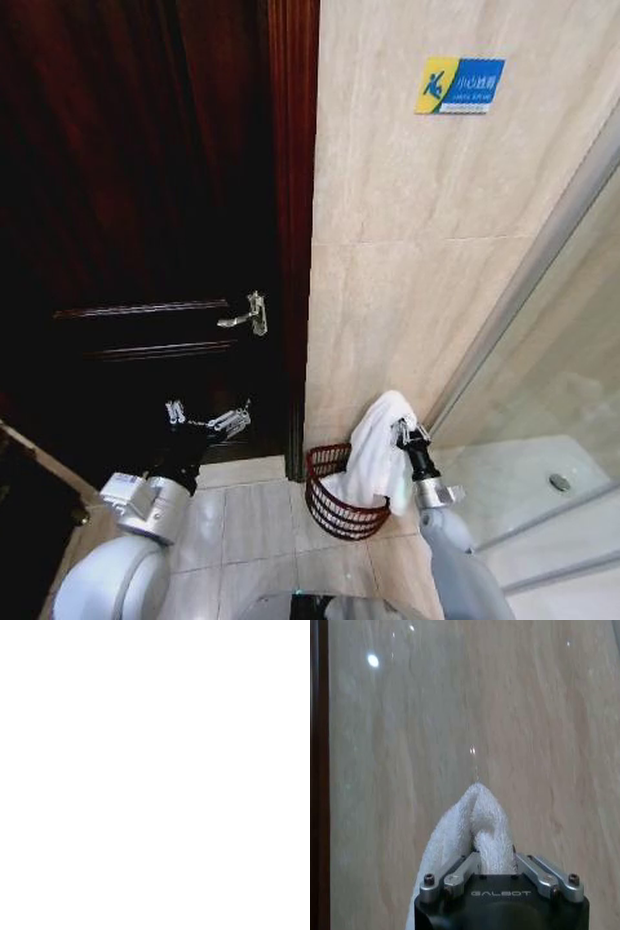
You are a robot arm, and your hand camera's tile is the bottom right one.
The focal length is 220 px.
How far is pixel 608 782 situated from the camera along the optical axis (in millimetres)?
291

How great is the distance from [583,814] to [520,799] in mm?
91

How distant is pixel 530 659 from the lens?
0.34 m

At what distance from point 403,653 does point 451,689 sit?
0.10m

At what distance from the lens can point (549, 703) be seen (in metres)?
0.32

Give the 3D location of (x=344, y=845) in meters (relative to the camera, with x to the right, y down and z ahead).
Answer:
(-0.177, 0.078, 0.331)

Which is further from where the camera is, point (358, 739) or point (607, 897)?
point (358, 739)

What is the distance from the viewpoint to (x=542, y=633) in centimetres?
34.1

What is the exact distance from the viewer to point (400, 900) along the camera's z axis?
1.006ft

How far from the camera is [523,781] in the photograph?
1.010 ft

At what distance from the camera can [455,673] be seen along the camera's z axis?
0.35 metres

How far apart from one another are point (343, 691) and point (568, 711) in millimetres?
362

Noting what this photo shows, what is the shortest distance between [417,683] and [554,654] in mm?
223

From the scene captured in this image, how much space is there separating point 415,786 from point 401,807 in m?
0.03

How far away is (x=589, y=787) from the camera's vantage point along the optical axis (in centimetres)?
29.3

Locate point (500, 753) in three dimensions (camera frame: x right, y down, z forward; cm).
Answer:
(5.4, -2.4, 31.9)

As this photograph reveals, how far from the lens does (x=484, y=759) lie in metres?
0.32

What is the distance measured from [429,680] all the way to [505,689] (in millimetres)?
123

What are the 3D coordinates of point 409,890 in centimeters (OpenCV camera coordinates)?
(-7.7, 12.2, 30.7)

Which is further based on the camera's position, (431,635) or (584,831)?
(431,635)

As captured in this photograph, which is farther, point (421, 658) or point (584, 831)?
point (421, 658)
